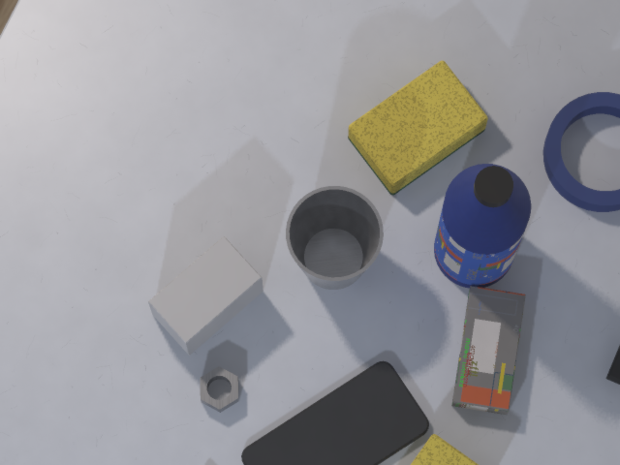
(1) Test: the box located at column 488, row 350 width greater than 7 cm?
Solution: No
(2) the nut located at column 216, row 376 how wide
Measure in centimeters.
Solution: 3
(3) Checking: how far is the phone located at column 347, row 425 from the nut located at column 216, row 376? Measure in centimeters.
Solution: 12
(4) How much does the box located at column 488, row 350 measure along its longest side? Measure in centimeters.
Solution: 10
